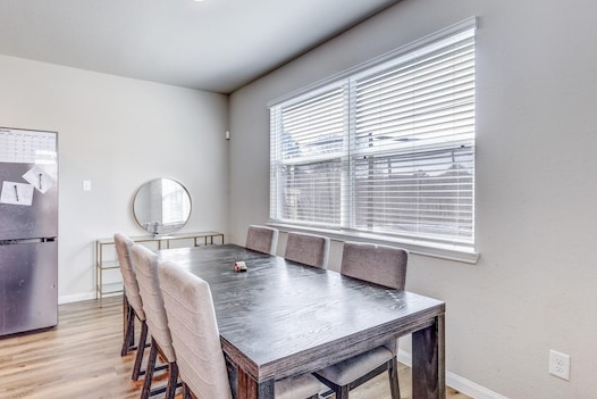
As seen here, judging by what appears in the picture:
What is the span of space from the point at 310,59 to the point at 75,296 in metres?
3.57

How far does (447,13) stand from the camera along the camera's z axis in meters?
2.19

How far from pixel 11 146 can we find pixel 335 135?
2.77 meters

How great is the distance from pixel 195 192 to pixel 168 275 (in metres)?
3.41

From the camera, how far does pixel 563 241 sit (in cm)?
175

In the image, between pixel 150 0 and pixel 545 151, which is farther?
pixel 150 0

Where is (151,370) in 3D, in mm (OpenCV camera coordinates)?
(-829, 956, 1860)

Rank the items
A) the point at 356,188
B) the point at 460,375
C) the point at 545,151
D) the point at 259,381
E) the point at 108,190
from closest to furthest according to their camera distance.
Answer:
1. the point at 259,381
2. the point at 545,151
3. the point at 460,375
4. the point at 356,188
5. the point at 108,190

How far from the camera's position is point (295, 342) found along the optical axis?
1123mm

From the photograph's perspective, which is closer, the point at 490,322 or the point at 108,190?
the point at 490,322

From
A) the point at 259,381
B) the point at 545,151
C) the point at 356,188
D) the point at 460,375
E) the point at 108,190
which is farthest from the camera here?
the point at 108,190

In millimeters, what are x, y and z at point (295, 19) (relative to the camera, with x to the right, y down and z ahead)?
(-28, -1432, 2662)

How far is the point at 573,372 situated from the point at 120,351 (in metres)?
2.80

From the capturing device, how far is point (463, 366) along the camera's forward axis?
7.00 feet

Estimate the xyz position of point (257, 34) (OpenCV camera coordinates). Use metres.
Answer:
(-0.37, -1.44, 2.89)

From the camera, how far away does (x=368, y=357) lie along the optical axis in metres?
1.58

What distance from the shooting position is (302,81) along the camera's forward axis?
339 cm

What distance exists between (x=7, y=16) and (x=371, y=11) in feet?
9.29

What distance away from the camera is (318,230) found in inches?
126

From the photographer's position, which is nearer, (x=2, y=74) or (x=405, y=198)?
(x=405, y=198)

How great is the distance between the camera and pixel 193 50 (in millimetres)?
3174

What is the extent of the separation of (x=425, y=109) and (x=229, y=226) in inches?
127

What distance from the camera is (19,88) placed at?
10.8 feet
